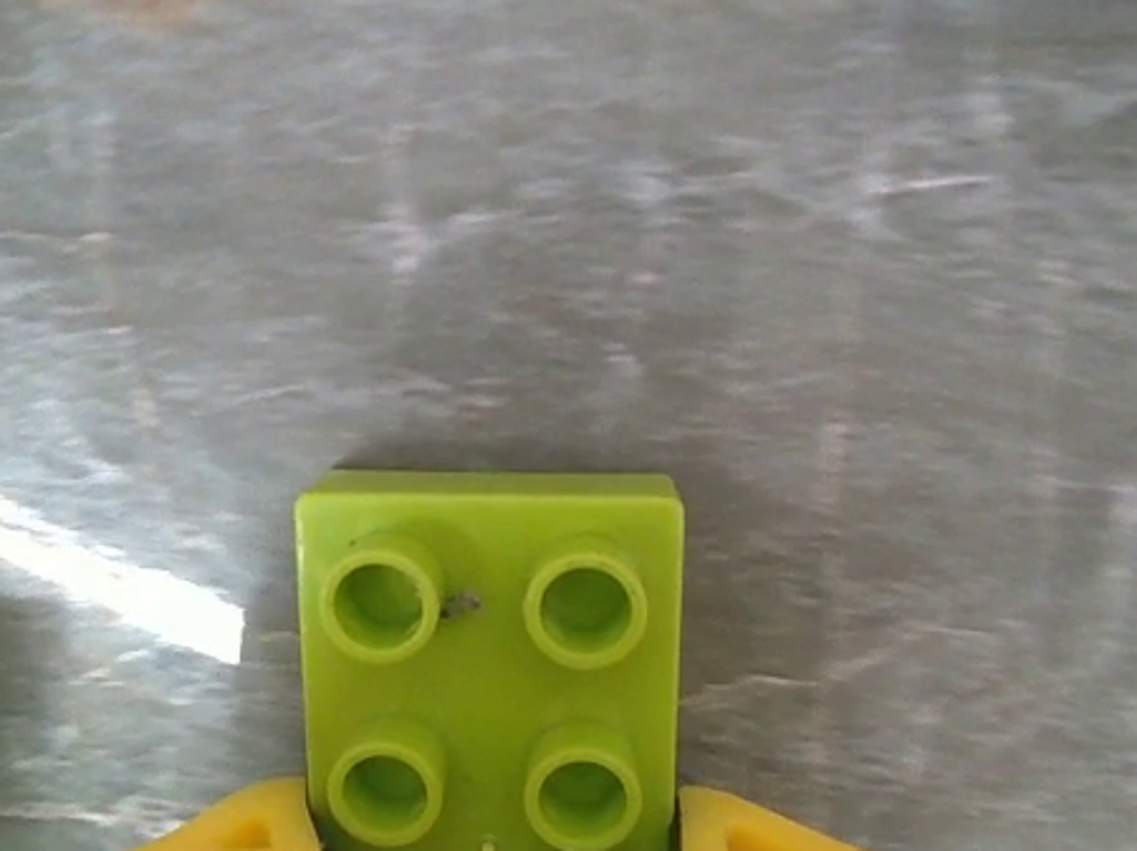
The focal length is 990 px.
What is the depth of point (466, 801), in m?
0.083
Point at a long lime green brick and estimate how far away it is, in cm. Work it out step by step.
Pixel: (488, 617)
Opposite edges: (309, 779), (673, 779)
Size in the image = 673 - 309 = 364 px
True size ~ 3.1 cm
Depth = focal length * true size / size in the image = 990 * 3.1 / 364 = 8.4 cm
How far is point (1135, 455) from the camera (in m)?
0.086
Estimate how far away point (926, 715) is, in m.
0.091
